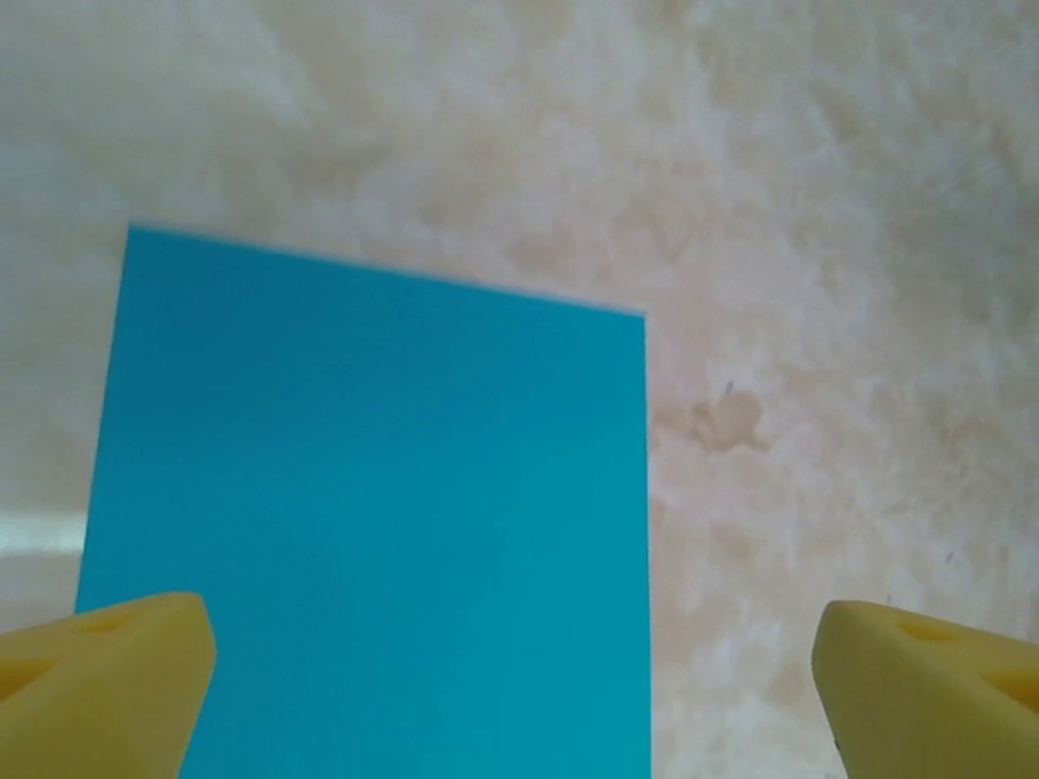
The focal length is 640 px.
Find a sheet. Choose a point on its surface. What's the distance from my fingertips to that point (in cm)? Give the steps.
Where the fingertips would meet: at (514, 628), depth ≈ 9.4 cm
Sheet: at (374, 520), depth ≈ 20.9 cm
Ahead = object depth - fingertip depth = 20.9 - 9.4 = 11.5 cm
Right of the fingertips ≈ -4.5 cm
Down from the fingertips ≈ 0.7 cm
Distance = √(ahead² + right² + down²) = √(11.5² + (-4.5)² + 0.7²) = 12.4 cm
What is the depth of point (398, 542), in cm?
21.1
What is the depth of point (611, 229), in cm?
27.0
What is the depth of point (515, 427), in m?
0.237
